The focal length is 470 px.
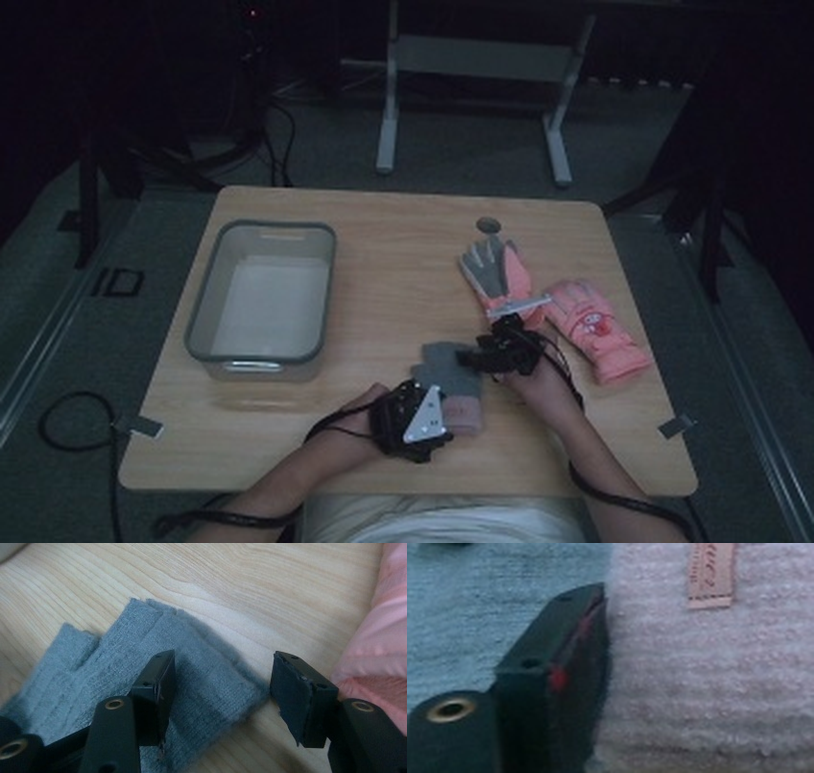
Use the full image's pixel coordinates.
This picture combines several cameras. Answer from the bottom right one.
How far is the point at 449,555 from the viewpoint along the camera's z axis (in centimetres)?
16.0

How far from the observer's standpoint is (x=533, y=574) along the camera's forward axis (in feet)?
0.45

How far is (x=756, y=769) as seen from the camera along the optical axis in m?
0.08

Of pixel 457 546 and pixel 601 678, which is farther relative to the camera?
pixel 457 546

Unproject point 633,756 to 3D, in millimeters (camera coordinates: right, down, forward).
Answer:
(5, 19, 94)

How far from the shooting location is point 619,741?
0.09 metres

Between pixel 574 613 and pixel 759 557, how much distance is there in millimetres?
35

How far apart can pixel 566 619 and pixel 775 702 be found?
1.53 inches

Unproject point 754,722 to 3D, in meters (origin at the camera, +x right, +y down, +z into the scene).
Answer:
(0.024, 0.011, 0.078)

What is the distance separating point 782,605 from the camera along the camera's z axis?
79mm

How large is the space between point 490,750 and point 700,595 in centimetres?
4.7

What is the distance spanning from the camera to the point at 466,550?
15.7 centimetres

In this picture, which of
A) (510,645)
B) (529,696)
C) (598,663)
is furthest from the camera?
(510,645)

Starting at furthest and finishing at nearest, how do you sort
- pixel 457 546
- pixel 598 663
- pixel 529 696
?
pixel 457 546 → pixel 598 663 → pixel 529 696

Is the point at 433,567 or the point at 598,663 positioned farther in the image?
the point at 433,567

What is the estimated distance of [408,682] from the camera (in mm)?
139

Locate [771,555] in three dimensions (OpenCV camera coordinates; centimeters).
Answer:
(2.9, -1.9, 8.1)

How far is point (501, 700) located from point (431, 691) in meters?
0.07

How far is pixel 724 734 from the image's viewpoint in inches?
3.20

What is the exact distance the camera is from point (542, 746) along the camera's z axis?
0.07 m

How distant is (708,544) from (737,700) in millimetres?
32

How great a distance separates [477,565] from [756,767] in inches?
4.06

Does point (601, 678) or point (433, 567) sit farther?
point (433, 567)
